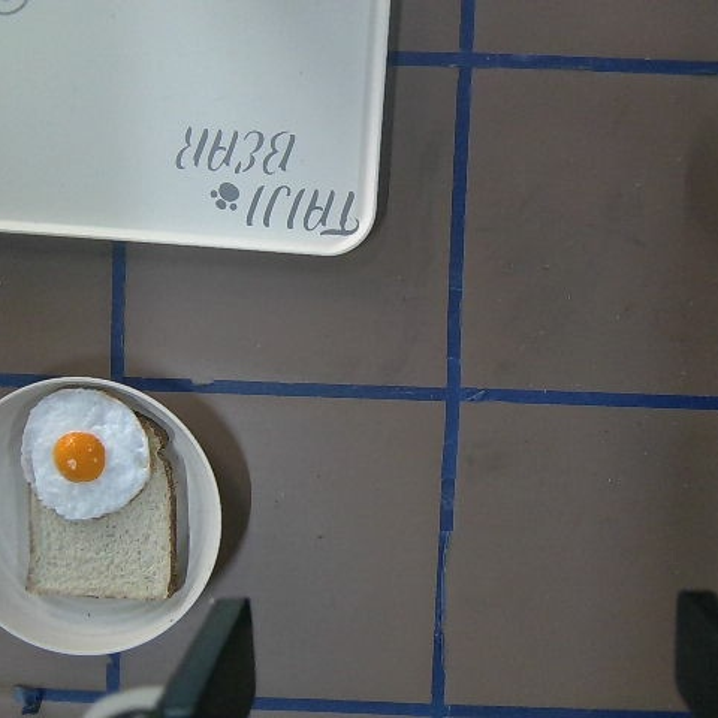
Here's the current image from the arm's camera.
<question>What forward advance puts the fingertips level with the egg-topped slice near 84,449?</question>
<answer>32.0 centimetres.</answer>
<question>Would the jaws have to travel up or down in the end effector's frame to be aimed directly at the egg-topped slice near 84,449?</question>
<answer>Down.</answer>
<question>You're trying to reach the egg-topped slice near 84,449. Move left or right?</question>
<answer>Left.</answer>
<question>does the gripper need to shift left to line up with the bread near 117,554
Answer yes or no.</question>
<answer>Yes.</answer>
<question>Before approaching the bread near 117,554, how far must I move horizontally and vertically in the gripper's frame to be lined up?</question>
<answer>22.4 centimetres to the left and 11.4 centimetres down.</answer>
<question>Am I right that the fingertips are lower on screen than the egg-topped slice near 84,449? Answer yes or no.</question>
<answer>Yes.</answer>
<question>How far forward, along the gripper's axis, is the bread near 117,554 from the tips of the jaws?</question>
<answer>33.2 centimetres.</answer>
